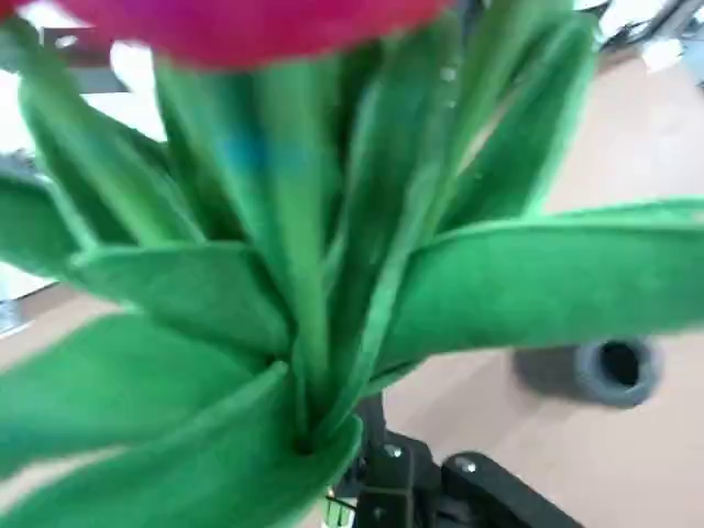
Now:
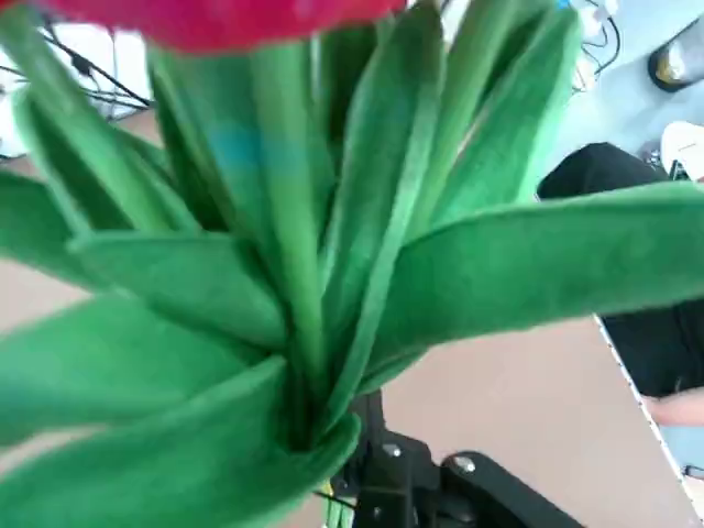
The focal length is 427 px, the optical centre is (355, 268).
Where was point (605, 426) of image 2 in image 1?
out of view
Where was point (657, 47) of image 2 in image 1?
out of view
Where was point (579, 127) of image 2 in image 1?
out of view
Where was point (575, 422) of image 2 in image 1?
out of view
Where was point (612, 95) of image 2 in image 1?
out of view
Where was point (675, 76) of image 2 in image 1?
out of view
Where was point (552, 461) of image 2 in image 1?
out of view
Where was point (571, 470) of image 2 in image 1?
out of view
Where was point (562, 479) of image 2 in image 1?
out of view
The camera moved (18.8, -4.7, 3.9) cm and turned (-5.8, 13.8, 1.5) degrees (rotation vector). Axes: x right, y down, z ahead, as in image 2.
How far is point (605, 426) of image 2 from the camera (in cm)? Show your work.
In image 1: out of view, so can't triangulate
Depth ≈ 73.5 cm
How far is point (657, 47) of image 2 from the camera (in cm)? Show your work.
In image 1: out of view, so can't triangulate
Depth ≈ 196.2 cm
